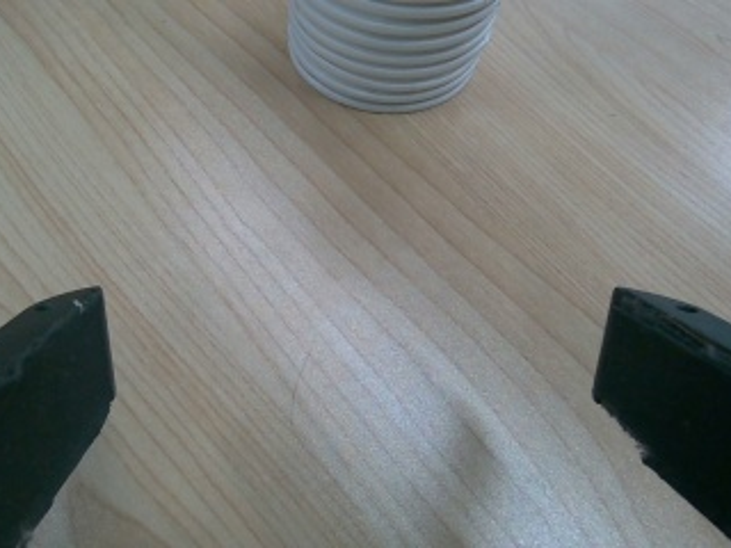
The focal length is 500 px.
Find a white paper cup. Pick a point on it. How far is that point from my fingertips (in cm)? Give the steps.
Where the fingertips would meet: pixel (346, 302), depth ~ 11.2 cm
White paper cup: pixel (384, 53), depth ~ 15.4 cm
Forward = object depth - fingertip depth = 15.4 - 11.2 = 4.2 cm
Right of the fingertips ~ 1.5 cm
Down from the fingertips ~ -7.5 cm
Total distance = sqrt(forward**2 + right**2 + down**2) = sqrt(4.2**2 + 1.5**2 + (-7.5)**2) = 8.7 cm
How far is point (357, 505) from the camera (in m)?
0.12
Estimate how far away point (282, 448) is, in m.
0.12
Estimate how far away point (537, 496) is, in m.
0.12
